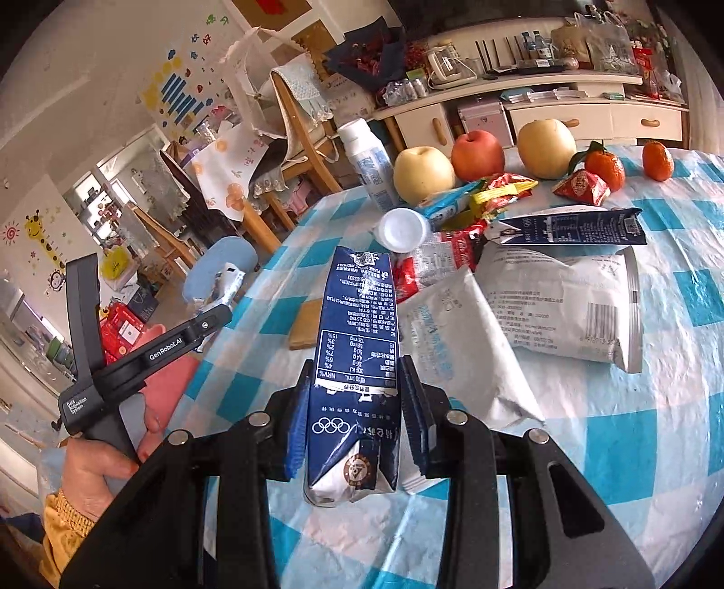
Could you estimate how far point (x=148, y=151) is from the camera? About 341.6 cm.
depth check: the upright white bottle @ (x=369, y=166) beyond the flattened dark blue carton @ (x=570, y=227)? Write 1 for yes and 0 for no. 1
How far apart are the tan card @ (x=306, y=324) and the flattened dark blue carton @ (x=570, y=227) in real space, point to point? Around 26.2 cm, point to point.
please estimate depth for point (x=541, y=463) I'd say 5.1 cm.
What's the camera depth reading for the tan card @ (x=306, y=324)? Close to 28.2 cm.
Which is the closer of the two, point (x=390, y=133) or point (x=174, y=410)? Point (x=174, y=410) is in front.
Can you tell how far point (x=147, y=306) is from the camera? The depth is 246.7 cm.
